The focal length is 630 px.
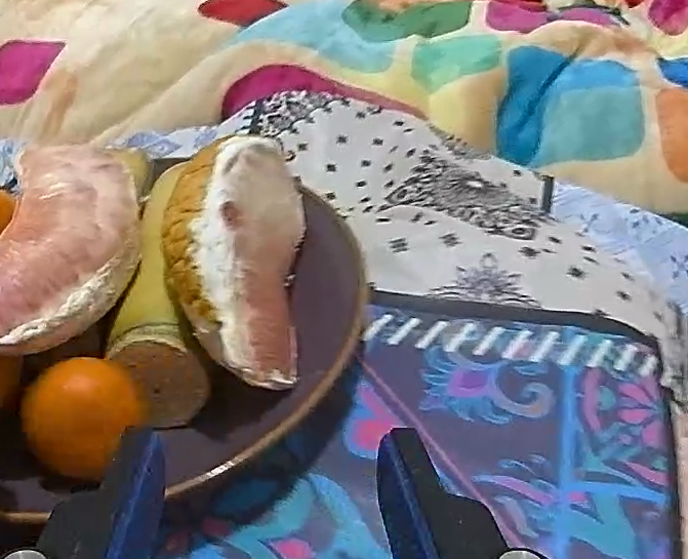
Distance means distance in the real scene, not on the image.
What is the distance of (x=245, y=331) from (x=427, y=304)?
8.5cm

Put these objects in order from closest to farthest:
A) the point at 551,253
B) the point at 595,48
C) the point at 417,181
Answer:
the point at 551,253, the point at 417,181, the point at 595,48

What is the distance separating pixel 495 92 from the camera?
1.502 feet

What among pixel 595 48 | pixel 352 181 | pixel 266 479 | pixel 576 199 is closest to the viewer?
pixel 266 479

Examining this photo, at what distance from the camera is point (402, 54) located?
1.672 feet

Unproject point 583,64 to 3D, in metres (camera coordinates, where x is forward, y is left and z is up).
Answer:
(0.493, -0.208, 0.182)

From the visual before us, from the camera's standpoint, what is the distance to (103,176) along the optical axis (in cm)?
19.8

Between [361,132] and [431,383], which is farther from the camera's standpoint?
[361,132]

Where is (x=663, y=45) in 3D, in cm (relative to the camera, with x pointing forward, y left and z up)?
(61.6, -36.7, 26.0)

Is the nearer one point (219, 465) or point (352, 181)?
point (219, 465)

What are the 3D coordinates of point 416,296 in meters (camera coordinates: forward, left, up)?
(0.233, -0.027, -0.006)

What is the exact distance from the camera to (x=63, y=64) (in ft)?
1.704

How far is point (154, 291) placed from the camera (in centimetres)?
18.3

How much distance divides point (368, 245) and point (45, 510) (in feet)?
0.506

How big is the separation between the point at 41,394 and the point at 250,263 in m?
0.070

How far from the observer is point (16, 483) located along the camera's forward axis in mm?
156

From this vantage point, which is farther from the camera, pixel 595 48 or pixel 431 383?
pixel 595 48

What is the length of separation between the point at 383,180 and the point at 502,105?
6.18 inches

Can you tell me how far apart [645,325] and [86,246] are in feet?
0.650

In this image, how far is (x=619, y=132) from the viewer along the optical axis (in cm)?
43.2

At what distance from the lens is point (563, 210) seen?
0.396 metres

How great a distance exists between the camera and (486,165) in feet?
1.320

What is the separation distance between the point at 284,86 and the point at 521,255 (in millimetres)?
235
